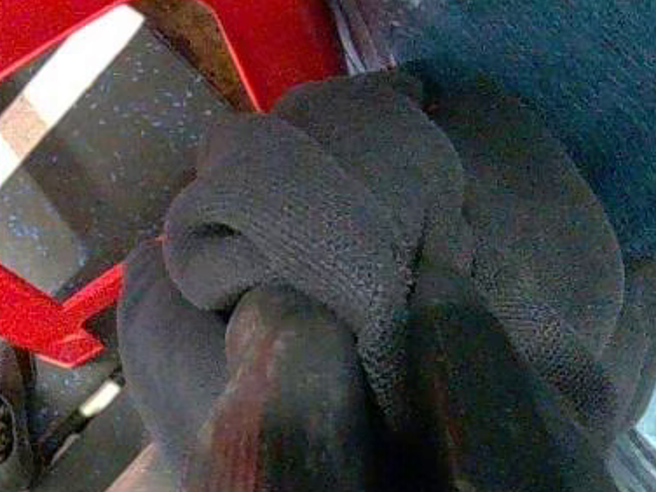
[request] Ranking point <142, 20> and the bunched black knit cloth at pixel <391, 218> by distance from the camera, which comes out farther?
(1) point <142, 20>
(2) the bunched black knit cloth at pixel <391, 218>
[reply] 1
[request] Estimate the distance from the camera to point <163, 164>.
(1) 675 millimeters
(2) 1174 millimeters
(3) 223 millimeters
(4) 388 millimeters
[reply] 1
[request] What's the distance to point <384, 323> from the camera position?
(1) 20 millimeters
(2) 73 millimeters
(3) 48 millimeters
(4) 31 millimeters
[reply] 2
[request] What depth would a depth sensor at the camera report for point <445, 264>?
(1) 47 millimeters
(2) 87 millimeters
[reply] 2
[request] Is point <529, 259> at less than 200 millimeters from the camera?
(1) Yes
(2) No
[reply] 1
[request] Estimate how far from the lens point <571, 353> is.
(1) 662 millimeters
(2) 107 millimeters
(3) 361 millimeters
(4) 196 millimeters
[reply] 2
